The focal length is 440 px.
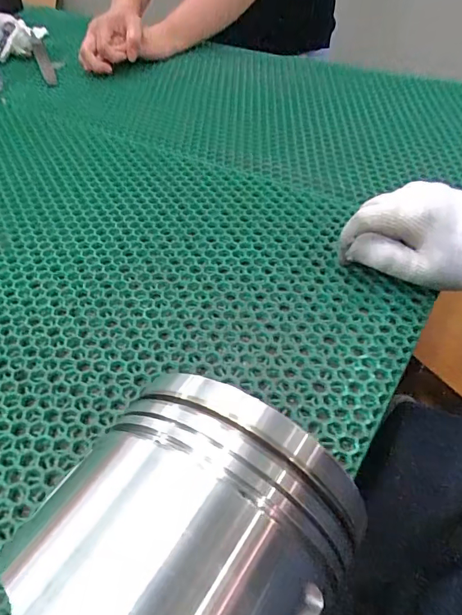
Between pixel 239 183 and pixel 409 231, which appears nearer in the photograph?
pixel 409 231

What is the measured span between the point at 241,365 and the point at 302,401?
4.9 centimetres

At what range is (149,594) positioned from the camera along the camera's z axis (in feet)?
0.438

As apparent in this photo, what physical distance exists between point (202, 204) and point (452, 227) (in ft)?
0.719

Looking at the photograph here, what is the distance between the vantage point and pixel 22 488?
23.9 centimetres

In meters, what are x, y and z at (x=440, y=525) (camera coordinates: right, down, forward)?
(0.182, 0.192, 0.375)

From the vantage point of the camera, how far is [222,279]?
365mm

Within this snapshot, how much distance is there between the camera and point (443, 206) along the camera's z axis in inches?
13.19

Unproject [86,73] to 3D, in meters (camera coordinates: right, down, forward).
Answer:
(-0.214, -0.335, 0.673)

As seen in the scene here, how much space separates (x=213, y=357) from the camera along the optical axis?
1.020 ft

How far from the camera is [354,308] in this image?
0.345 metres

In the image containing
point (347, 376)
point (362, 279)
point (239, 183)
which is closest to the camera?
point (347, 376)

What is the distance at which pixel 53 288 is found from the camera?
1.166ft

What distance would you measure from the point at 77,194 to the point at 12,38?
0.426 m

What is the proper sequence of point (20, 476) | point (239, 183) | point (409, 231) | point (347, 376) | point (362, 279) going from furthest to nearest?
point (239, 183)
point (362, 279)
point (409, 231)
point (347, 376)
point (20, 476)

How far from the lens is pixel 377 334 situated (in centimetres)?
32.7

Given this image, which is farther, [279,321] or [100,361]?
[279,321]

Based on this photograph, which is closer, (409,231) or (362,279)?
(409,231)

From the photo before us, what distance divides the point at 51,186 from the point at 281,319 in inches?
11.33

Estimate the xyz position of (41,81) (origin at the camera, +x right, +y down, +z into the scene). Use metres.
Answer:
(-0.272, -0.317, 0.654)

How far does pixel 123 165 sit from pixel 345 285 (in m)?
0.282

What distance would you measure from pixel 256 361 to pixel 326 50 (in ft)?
3.180

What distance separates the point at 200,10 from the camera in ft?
2.766
